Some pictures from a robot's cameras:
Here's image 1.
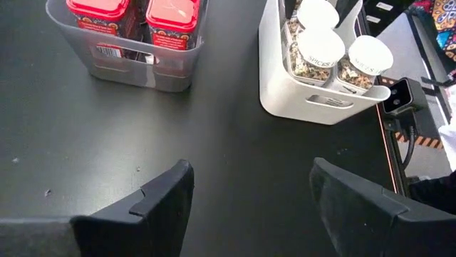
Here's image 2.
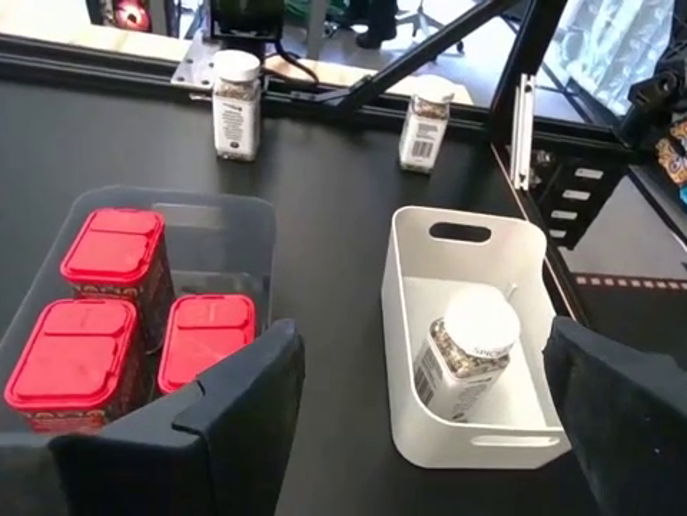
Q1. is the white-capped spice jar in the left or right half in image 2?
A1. Left.

